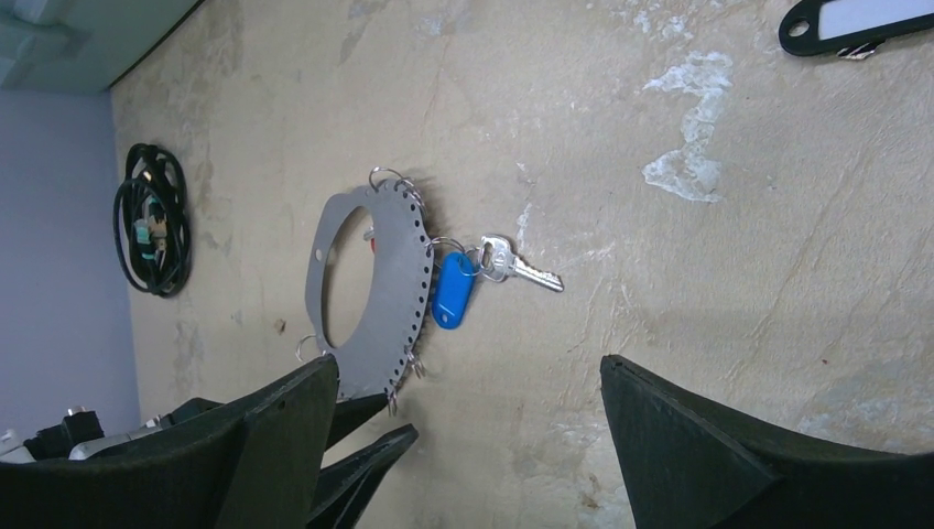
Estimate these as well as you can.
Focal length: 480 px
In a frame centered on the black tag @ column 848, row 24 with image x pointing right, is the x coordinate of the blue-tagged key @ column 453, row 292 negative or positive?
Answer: Negative
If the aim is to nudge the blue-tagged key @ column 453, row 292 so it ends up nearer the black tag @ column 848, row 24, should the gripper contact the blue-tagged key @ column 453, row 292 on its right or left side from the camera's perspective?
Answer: Left
